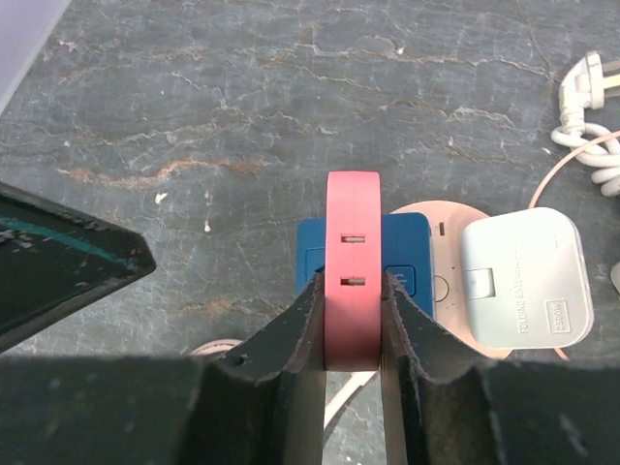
Q1. For a two-finger grasp, how wide is the white adapter at (521, 247)?
A1. 2.2 in

Q2. How far from the camera would you say the white adapter at (521, 247) is?
A2. 7.7 in

